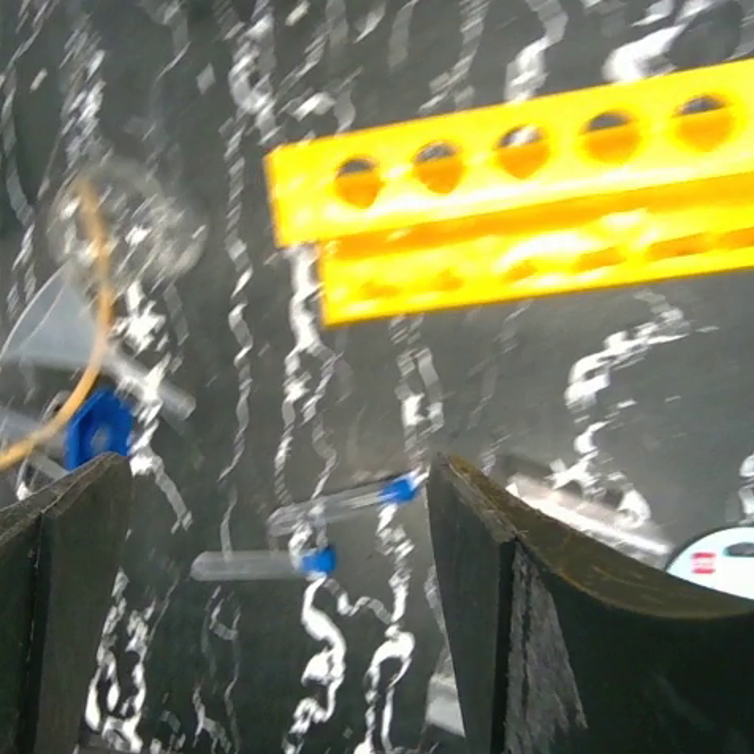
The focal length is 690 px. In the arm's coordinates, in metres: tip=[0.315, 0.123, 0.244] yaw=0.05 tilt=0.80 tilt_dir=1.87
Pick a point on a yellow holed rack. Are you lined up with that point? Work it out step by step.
Yellow holed rack: at (605, 186)
Going straight down, the gripper lands at: (397, 375)
Gap right in the picture ≈ 0.088 m
Gap up in the picture ≈ 0.080 m
Picture right, in the arm's axes = (cos(yaw), sin(yaw)) = (cos(0.05), sin(0.05)) = (0.999, 0.050)
Picture up, in the arm's axes = (-sin(yaw), cos(yaw)) = (-0.050, 0.999)
Move = gap right × picture right + gap up × picture up = 0.088 × (0.999, 0.050) + 0.080 × (-0.050, 0.999) = (0.084, 0.084) m
New position = tip + move = (0.315, 0.123) + (0.084, 0.084) = (0.399, 0.207) m
Length of the move = √(0.084² + 0.084²) = 0.119 m
Lined up (within 0.02 m)? 0.119 ≥ 0.02, so no
